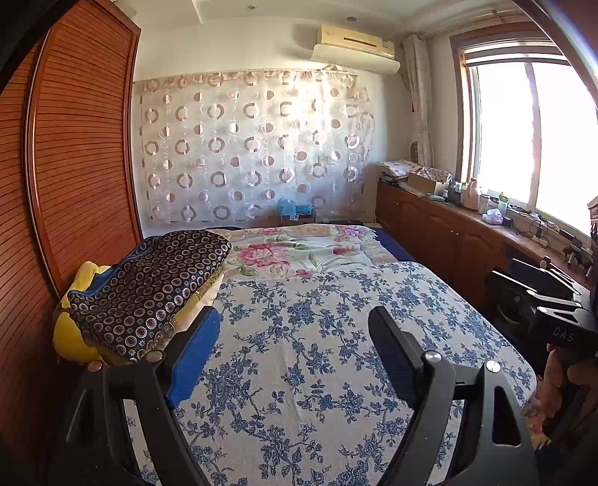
For this image, is the spot at 468,354 less than 10 cm away from the camera? (yes/no)
no
Looking at this photo, is the spot at 250,211 or the spot at 276,417 farther from where the picture was taken?
the spot at 250,211
How much distance separates the camera from the spot at 409,393?
6.2 cm
